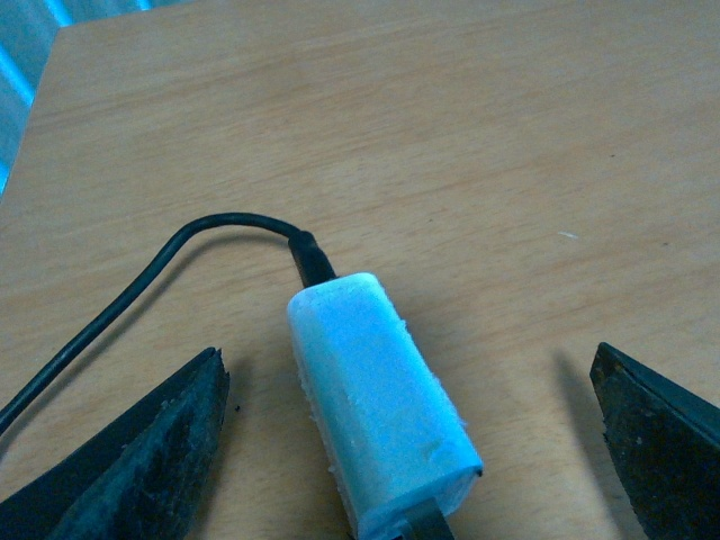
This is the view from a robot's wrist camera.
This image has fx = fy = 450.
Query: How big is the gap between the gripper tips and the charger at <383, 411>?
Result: Estimated at 1.6 cm.
